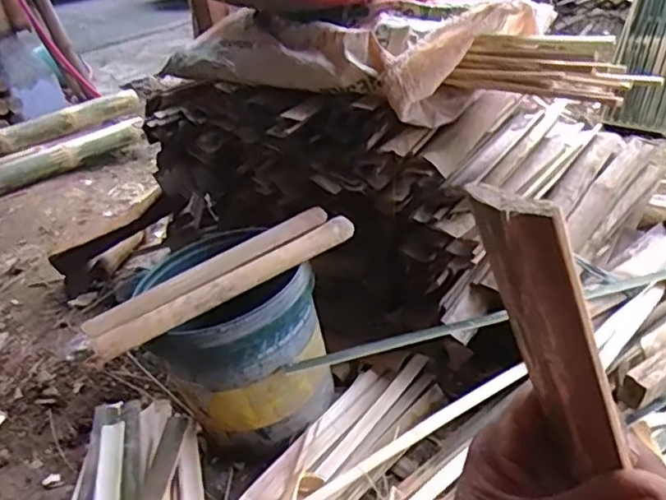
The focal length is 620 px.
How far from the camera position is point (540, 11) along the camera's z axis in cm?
132.0

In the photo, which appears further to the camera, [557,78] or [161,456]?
[557,78]

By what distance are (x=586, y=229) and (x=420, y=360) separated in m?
0.472

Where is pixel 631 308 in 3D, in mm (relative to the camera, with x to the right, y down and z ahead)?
(564, 111, 1170)

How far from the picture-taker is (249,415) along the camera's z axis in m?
1.028

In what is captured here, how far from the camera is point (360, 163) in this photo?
1.297 m

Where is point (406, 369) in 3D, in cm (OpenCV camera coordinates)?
(14.2, 23.0, 119.0)

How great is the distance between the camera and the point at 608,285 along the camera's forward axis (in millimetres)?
1205

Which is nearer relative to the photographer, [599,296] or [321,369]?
[321,369]

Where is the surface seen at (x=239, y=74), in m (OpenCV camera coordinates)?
(-0.223, -0.418, 1.474)

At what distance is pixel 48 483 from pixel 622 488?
3.625 ft

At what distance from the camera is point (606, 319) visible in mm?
1153

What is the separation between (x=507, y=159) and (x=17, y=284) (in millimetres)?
1488

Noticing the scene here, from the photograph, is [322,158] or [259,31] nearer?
[322,158]

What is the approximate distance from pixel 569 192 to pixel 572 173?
0.183 feet

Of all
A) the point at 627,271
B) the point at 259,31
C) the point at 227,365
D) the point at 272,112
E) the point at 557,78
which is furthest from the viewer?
the point at 259,31

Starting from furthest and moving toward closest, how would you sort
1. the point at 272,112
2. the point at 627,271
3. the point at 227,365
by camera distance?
the point at 272,112 → the point at 627,271 → the point at 227,365

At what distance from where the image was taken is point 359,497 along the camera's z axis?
964 millimetres

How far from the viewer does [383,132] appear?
1.238 m

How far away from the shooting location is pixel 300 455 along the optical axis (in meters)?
1.009

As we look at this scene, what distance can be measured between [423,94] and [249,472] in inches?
30.02

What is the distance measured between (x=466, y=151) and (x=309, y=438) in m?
0.656

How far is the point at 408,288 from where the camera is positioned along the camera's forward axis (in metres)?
1.355
